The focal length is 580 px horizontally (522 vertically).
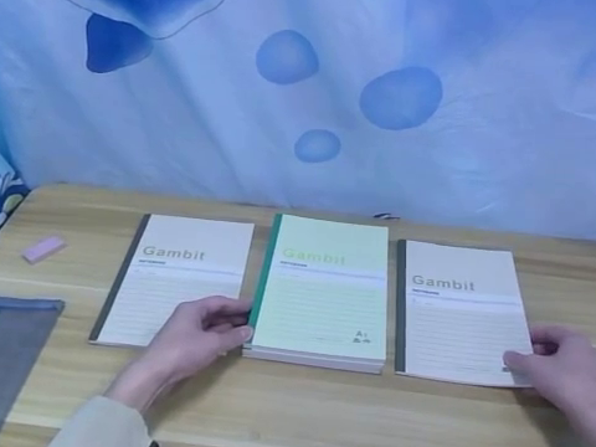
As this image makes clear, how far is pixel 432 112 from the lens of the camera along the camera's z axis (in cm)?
63.1

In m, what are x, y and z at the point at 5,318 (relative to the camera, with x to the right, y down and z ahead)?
(-0.314, 0.112, 0.638)

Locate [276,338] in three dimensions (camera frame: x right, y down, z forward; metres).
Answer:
(-0.023, 0.131, 0.610)

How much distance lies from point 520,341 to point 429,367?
112 mm

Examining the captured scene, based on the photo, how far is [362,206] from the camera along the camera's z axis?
2.565 ft

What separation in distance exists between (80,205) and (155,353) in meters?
0.334

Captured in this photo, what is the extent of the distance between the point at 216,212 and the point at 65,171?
224 mm

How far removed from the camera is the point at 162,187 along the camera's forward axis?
2.617 feet

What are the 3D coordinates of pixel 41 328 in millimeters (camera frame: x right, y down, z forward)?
(-273, 122, 632)

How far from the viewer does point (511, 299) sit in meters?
0.700

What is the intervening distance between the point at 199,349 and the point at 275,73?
324 mm

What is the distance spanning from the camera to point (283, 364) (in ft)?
1.985

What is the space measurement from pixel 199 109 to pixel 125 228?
0.196m

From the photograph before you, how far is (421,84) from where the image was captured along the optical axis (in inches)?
23.77

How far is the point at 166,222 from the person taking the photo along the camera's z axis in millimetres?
748

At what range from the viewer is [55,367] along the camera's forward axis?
1.971 feet

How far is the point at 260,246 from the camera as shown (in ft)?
2.353

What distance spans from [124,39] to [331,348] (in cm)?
42.6
